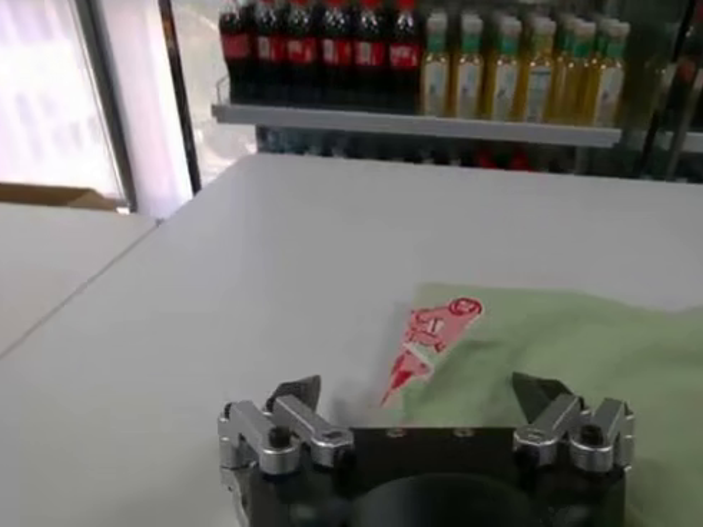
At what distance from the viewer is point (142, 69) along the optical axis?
1.739 m

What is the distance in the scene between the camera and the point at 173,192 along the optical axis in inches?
77.64

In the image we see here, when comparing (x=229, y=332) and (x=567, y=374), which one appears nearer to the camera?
(x=567, y=374)

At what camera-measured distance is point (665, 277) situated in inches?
13.26

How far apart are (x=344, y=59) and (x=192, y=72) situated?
89.1cm

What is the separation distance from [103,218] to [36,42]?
1.790 meters

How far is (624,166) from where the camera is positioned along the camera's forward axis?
972mm

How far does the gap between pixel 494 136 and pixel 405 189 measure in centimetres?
62.0

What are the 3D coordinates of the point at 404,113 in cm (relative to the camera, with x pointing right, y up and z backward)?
(11.7, 32.5, -102.0)

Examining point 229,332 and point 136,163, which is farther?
point 136,163

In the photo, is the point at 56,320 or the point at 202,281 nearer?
the point at 56,320

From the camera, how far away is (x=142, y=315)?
30.2 centimetres

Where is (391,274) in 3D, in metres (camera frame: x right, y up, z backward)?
(0.030, -0.008, -0.343)

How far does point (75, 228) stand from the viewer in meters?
0.393

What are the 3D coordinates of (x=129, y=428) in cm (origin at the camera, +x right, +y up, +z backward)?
(-10.3, -7.7, -22.8)

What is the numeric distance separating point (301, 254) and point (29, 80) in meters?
1.974

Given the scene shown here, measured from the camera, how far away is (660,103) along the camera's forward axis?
83.1cm

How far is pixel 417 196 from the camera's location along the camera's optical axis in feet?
1.506

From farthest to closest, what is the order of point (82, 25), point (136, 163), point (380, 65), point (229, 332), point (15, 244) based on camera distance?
point (136, 163) > point (82, 25) > point (380, 65) > point (15, 244) > point (229, 332)

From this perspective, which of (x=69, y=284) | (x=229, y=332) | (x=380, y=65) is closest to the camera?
(x=229, y=332)

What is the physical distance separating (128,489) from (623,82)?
1.085 meters

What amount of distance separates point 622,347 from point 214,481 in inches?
8.96

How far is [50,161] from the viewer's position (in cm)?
199.5
